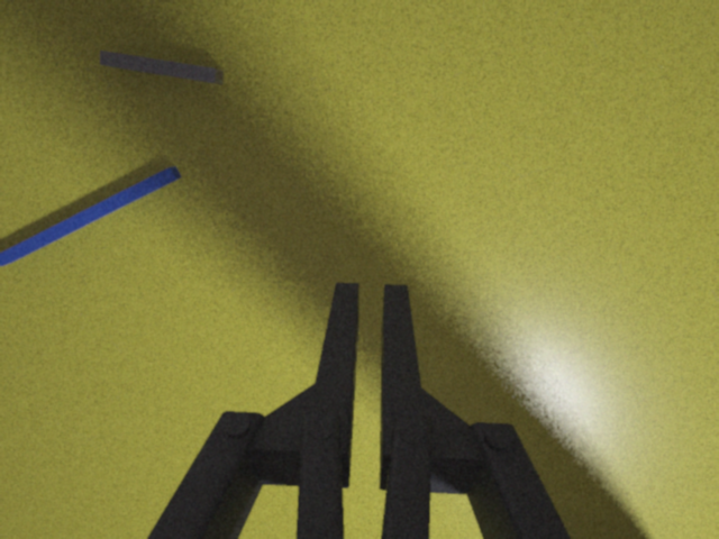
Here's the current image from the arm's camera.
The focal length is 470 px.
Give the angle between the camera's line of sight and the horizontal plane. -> roughly 74 deg
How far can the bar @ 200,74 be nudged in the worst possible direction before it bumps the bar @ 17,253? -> roughly 64 mm
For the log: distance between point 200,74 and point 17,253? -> roughly 209 mm
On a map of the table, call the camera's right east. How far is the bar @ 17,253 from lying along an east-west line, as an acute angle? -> roughly 25 deg
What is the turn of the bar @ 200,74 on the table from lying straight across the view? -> roughly 9 deg
